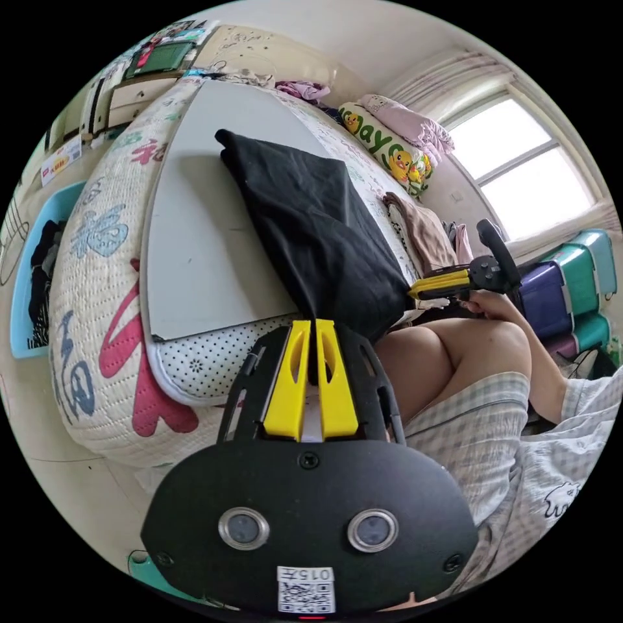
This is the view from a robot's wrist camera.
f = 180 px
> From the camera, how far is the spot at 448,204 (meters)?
Around 1.44m.
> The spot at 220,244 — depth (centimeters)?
19cm.
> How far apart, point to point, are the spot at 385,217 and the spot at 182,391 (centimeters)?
roughly 80cm
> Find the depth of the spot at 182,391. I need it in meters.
It's about 0.14m away.
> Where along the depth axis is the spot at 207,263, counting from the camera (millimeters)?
Looks like 180mm.
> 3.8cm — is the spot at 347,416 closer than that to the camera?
no
